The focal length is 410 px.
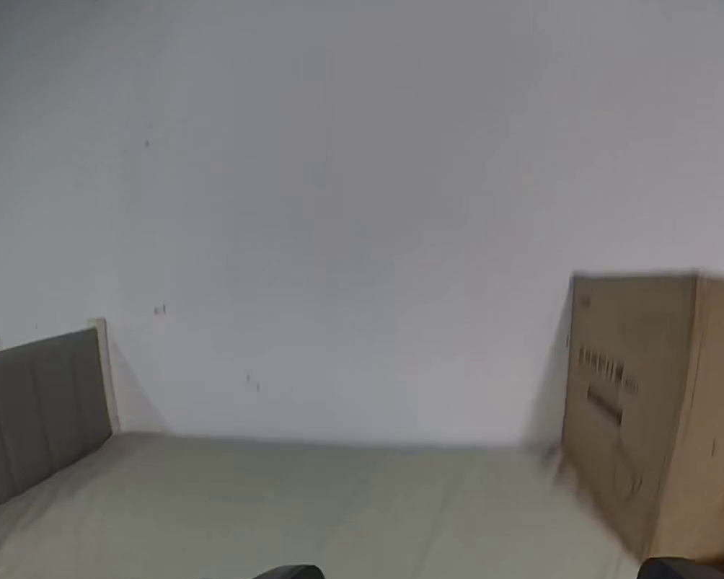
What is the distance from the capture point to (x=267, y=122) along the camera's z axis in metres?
1.205

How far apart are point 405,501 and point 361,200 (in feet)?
2.580

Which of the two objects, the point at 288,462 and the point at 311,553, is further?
the point at 288,462

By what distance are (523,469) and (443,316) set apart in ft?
1.528

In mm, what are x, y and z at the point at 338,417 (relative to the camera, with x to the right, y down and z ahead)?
(-78, 368, 1172)

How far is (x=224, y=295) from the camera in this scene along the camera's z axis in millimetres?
1239

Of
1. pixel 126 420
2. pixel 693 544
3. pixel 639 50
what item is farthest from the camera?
pixel 126 420

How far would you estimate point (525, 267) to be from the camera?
1.067 metres

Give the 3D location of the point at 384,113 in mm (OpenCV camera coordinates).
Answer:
(38, -505, 1136)

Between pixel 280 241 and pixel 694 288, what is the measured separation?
103.4 centimetres

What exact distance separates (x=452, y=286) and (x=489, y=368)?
9.91 inches

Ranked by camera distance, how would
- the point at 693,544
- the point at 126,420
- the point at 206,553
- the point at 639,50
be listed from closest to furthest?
1. the point at 693,544
2. the point at 206,553
3. the point at 639,50
4. the point at 126,420

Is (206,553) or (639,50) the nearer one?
(206,553)

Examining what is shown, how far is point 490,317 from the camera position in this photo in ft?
3.569

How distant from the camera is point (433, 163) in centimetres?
111.2

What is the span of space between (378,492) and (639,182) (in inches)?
43.41

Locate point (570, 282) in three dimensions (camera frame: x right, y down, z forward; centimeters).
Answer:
(57.1, -3.7, 104.1)

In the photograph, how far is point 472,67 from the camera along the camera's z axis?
3.555 ft

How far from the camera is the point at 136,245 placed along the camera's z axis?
51.36 inches

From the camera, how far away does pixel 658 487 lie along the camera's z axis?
18.29 inches

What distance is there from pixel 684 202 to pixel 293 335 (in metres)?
1.234

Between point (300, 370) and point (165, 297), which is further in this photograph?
point (165, 297)

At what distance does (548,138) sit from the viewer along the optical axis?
1045 mm
